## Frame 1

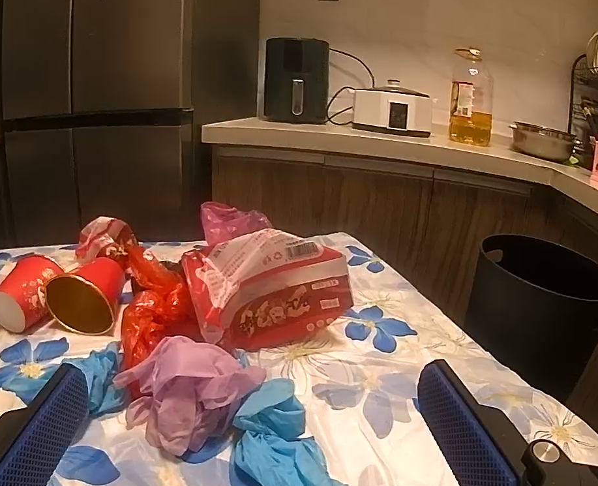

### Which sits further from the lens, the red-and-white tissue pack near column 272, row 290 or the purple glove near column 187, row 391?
the red-and-white tissue pack

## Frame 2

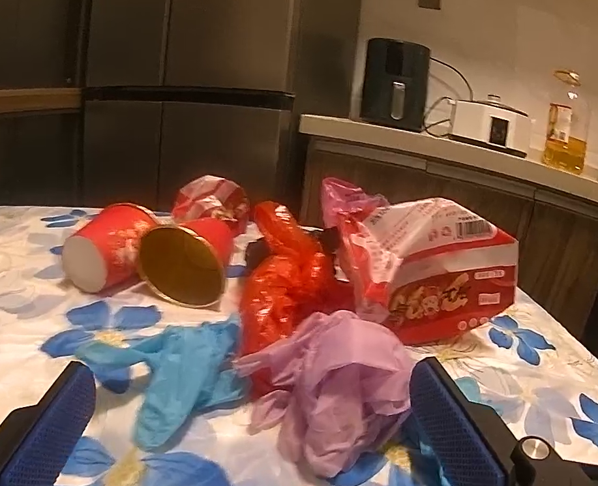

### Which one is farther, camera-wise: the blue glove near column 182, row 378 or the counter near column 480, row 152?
the counter

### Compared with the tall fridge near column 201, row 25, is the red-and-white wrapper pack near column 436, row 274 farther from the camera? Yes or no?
no

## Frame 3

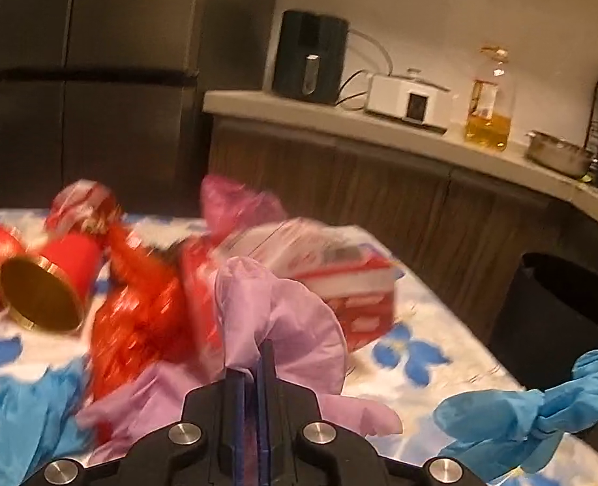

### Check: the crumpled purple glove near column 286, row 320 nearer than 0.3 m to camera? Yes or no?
yes

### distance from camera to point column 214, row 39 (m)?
approx. 0.921 m

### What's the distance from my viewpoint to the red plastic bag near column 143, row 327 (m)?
approx. 0.248 m

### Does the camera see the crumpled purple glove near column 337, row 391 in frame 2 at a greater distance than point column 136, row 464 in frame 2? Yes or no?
yes

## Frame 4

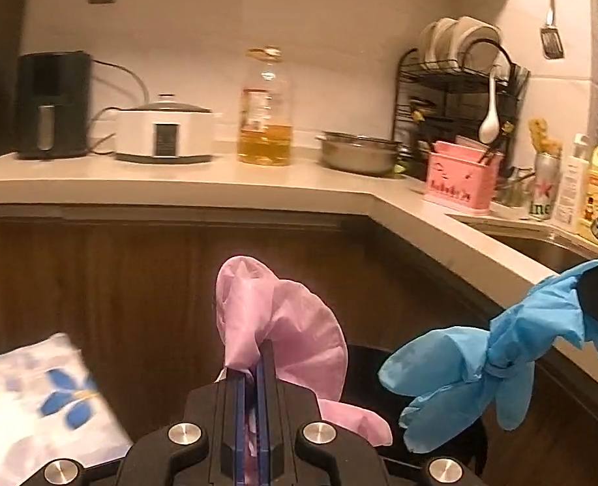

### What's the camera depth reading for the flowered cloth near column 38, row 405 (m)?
approx. 0.334 m

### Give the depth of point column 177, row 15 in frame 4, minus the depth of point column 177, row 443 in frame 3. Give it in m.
1.043 m

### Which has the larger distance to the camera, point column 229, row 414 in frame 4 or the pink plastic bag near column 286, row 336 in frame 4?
the pink plastic bag near column 286, row 336 in frame 4

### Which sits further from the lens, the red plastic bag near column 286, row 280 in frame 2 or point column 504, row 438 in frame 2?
the red plastic bag near column 286, row 280 in frame 2

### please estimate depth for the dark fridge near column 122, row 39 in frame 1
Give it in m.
approx. 0.891 m

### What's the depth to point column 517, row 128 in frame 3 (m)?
approx. 1.353 m

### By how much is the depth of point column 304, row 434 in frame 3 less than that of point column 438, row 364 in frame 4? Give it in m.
0.111 m

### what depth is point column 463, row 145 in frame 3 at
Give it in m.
approx. 0.915 m

